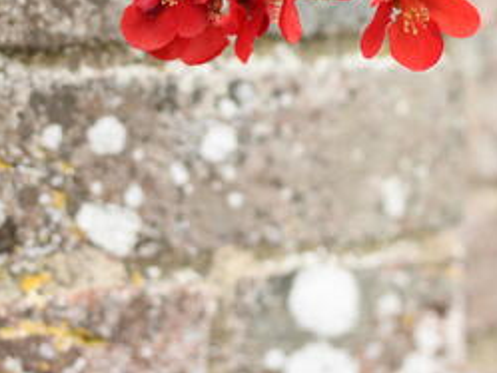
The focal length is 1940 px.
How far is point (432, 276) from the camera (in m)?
0.93
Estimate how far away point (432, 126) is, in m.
0.92
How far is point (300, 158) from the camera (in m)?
0.87
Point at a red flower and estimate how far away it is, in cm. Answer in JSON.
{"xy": [418, 20], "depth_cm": 69.5}
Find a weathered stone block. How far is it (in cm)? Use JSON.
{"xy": [348, 330], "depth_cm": 89.2}
